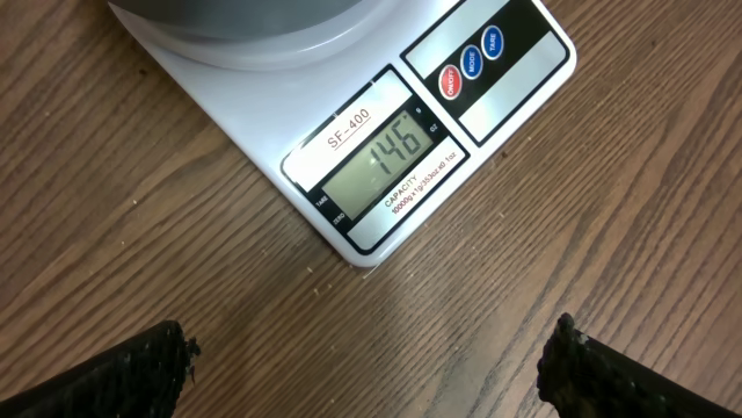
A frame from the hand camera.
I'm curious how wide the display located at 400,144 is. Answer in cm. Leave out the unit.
2.0
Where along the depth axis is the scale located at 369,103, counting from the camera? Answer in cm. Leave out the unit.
16.6
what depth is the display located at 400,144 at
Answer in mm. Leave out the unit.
168
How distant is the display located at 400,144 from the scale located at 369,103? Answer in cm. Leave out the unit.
2.2
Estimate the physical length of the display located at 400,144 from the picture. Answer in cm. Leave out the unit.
5.1
